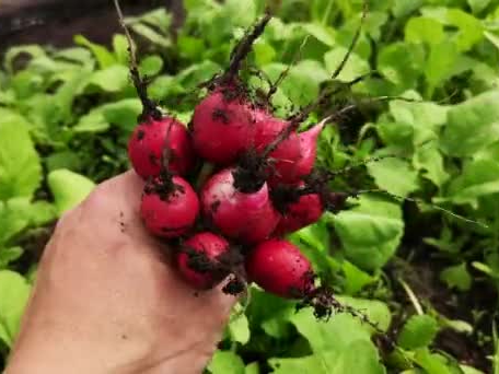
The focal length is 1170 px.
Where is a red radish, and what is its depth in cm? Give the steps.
Location: (227, 108)
Edge pixels: (211, 162), (265, 14)
Size in the image = √((265 − 211)² + (162 − 14)²) = 158 px
Real size ≈ 7.5 cm
Depth = focal length × real size ÷ size in the image = 1170 × 7.5 ÷ 158 = 55.5 cm
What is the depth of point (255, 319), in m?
0.736
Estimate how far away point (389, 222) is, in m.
0.732
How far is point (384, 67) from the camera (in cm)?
89.3
